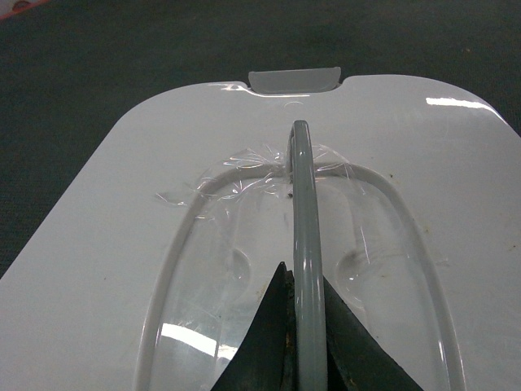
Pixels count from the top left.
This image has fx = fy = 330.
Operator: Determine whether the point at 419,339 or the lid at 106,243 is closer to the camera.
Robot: Looks like the point at 419,339.
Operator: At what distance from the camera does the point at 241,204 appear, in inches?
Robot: That's 5.7in.
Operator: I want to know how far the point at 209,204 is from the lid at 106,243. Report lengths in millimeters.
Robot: Just about 46mm.
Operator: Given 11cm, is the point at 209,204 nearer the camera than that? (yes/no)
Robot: no
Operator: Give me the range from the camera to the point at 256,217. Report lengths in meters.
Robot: Looks like 0.139m.
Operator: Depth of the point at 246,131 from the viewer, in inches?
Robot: I'd say 7.4in.
